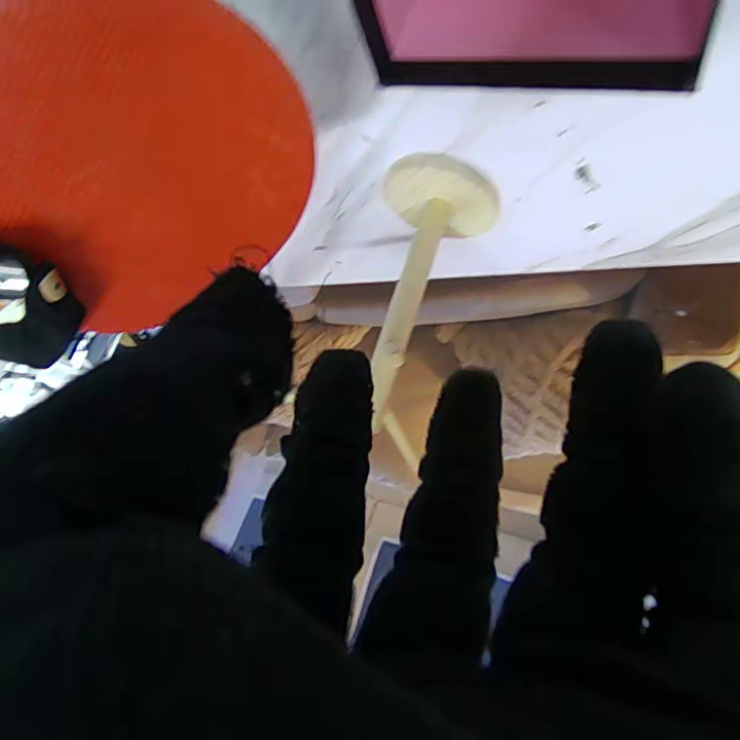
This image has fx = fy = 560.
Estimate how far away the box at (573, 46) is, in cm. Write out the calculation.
Actual size: about 12.9 cm
Opposite edges: (368, 46), (706, 46)
Size in the image = 706 - 368 = 338 px
Depth = focal length * actual size / size in the image = 560 * 12.9 / 338 = 21.4 cm
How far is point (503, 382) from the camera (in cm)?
59.4
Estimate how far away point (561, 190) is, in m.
0.39
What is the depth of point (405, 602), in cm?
12.4
